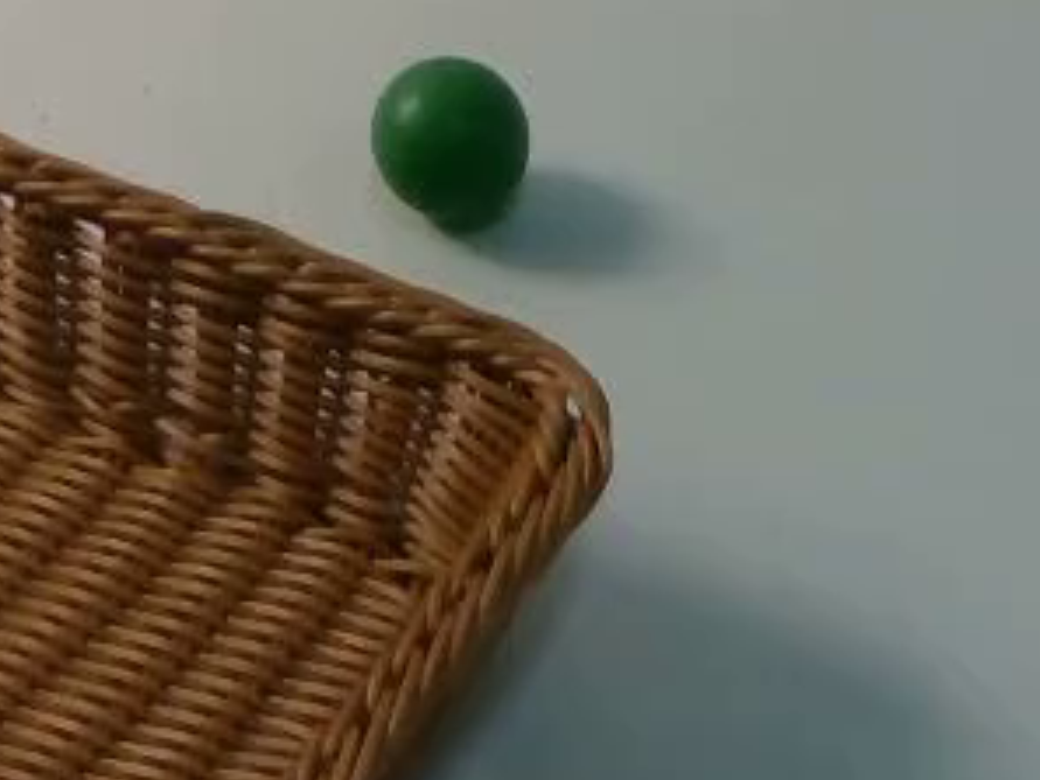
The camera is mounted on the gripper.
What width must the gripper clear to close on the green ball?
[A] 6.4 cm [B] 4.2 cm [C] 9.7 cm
B
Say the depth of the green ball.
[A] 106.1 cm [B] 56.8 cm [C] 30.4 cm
B
